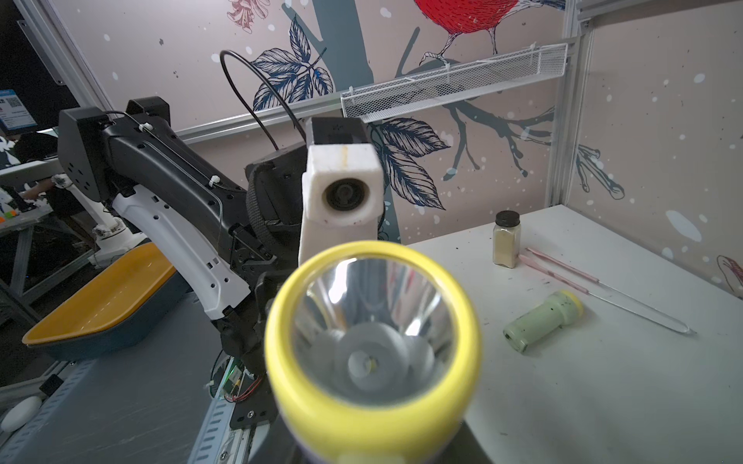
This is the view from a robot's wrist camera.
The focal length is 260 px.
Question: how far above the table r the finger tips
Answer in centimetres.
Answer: 29.6

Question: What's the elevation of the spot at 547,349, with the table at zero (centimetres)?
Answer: 0.0

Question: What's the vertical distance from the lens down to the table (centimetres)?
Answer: 38.5

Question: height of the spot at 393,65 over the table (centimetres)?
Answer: 38.8

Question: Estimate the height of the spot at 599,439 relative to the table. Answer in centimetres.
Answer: 0.0

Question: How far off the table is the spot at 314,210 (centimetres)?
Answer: 34.2

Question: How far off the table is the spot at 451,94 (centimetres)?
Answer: 31.4

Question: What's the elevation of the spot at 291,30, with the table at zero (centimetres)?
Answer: 48.5

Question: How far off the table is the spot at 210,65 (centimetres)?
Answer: 46.4

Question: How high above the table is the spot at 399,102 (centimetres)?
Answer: 32.1

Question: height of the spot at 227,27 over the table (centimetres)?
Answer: 51.3

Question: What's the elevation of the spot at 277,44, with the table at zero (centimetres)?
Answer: 46.9

